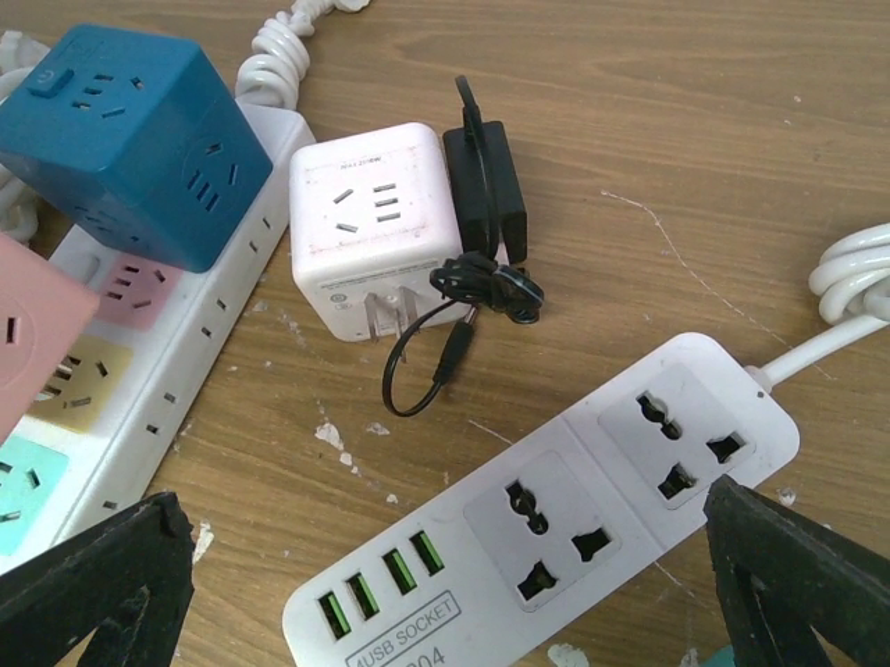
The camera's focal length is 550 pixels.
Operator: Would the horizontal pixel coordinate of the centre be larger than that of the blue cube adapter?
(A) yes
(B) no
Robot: (A) yes
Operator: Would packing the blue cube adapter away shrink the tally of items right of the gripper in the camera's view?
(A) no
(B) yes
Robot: (A) no
